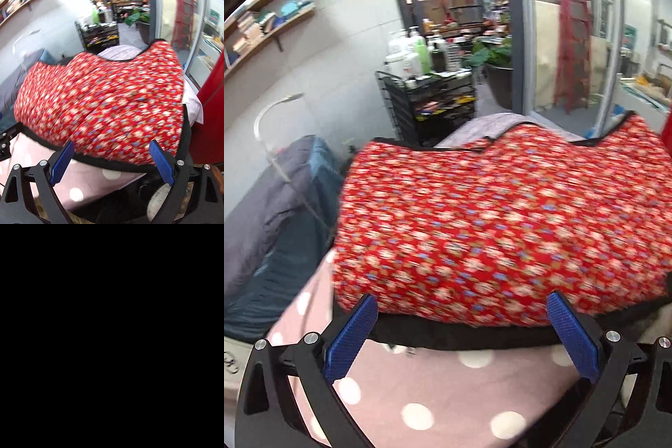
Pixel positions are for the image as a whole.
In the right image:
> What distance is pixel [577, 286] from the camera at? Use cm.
I'd say 16.3 cm.
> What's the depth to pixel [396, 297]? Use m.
Pixel [396, 297] sits about 0.203 m away.
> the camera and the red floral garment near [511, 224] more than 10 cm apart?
yep
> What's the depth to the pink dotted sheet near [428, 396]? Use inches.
12.9 in or so.
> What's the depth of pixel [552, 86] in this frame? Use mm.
Approximately 1691 mm.
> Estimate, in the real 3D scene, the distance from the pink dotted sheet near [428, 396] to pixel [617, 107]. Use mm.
Somewhere around 1837 mm.
